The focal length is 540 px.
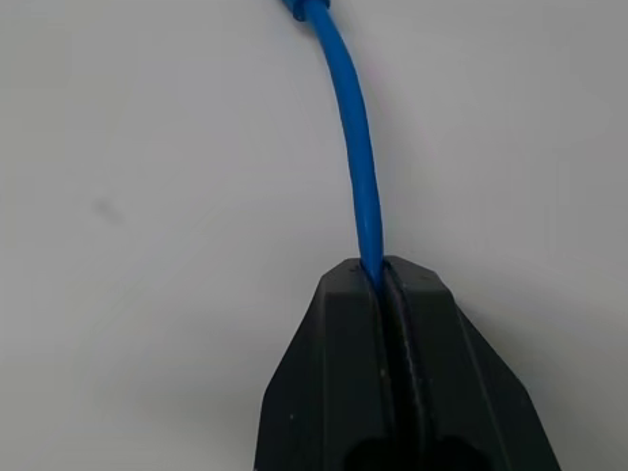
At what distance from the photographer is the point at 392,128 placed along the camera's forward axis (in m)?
0.124

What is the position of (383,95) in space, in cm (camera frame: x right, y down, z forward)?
(1.7, -3.4, 12.9)

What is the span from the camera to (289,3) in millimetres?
132

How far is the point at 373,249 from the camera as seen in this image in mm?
91

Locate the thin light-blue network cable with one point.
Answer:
(353, 160)

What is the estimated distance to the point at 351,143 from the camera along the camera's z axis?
9.7cm

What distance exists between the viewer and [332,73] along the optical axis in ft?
0.368

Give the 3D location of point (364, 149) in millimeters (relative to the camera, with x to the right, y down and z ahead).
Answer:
(9, -15, 96)

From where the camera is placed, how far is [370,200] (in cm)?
9.4

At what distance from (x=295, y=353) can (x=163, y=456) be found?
0.042 meters

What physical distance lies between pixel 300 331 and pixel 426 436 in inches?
0.85

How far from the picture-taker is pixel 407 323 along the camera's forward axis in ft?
0.236

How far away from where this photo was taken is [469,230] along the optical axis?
111mm
